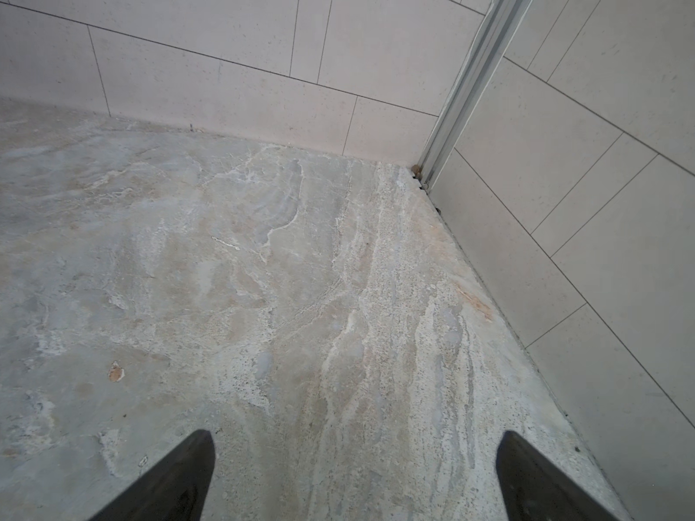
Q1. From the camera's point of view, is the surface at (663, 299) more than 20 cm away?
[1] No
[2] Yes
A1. [2] Yes

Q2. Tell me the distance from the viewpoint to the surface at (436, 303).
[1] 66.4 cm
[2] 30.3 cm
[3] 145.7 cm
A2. [2] 30.3 cm

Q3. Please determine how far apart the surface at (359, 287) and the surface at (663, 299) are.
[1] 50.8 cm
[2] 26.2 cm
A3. [2] 26.2 cm

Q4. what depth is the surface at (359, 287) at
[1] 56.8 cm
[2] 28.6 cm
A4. [2] 28.6 cm

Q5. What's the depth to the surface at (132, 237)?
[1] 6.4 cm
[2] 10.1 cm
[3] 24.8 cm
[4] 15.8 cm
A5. [3] 24.8 cm

